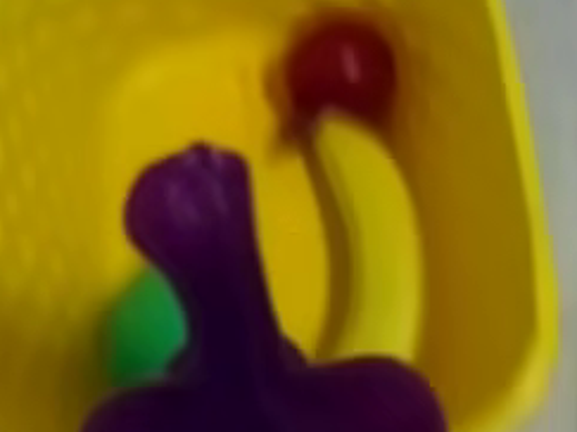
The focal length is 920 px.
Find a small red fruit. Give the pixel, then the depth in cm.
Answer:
(340, 67), 39.1 cm

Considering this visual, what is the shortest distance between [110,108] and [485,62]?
0.182m

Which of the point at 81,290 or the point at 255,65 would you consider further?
the point at 255,65

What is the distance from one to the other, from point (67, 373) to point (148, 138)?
14.3cm

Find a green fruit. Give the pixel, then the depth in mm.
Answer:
(141,328), 342 mm

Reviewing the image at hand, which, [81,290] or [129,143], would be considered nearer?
[81,290]

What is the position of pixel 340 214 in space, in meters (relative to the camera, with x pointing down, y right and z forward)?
(-0.001, 0.022, 0.385)

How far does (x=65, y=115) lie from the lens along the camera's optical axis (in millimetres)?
391

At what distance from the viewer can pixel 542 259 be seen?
28.7 cm

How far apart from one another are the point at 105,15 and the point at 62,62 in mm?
31

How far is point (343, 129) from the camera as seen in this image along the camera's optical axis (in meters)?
0.392

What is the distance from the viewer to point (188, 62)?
1.414ft

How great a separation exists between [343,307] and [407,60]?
108mm

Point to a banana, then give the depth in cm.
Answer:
[373,243], 37.2 cm

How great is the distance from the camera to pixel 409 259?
368mm

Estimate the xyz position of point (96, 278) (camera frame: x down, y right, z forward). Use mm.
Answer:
(26, -79, 373)

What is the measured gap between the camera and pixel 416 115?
38.6 cm

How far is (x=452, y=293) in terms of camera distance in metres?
0.343

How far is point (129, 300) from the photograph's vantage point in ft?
1.163
